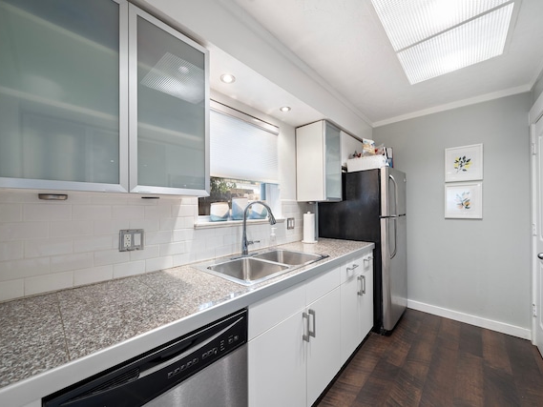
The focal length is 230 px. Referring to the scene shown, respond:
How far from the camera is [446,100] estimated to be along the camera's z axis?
2.66m

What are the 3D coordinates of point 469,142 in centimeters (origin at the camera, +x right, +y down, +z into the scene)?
(218, -68, 263)

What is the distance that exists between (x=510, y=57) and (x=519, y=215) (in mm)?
1476

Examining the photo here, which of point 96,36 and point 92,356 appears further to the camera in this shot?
point 96,36

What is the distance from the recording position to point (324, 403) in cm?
151

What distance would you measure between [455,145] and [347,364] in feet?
8.54

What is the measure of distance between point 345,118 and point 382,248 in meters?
1.47

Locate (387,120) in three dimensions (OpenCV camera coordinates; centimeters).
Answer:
(157, -112, 317)

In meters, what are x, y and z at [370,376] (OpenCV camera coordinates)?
(0.74, 1.31, 1.76)

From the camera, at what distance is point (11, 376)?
0.49 meters

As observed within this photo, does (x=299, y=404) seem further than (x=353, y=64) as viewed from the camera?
No

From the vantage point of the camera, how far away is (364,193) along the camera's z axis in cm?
245

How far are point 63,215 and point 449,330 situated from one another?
3393mm

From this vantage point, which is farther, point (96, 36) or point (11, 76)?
point (96, 36)

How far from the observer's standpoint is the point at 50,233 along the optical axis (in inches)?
39.0

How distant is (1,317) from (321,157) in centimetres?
230

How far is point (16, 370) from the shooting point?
509mm

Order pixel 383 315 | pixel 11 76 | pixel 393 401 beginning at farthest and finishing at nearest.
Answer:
pixel 383 315, pixel 393 401, pixel 11 76

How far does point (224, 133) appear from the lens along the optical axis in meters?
1.84

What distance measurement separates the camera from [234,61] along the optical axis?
53.3 inches

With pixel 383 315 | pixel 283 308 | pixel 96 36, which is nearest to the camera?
pixel 96 36

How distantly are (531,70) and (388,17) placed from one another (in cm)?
163

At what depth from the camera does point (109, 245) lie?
1.15 meters
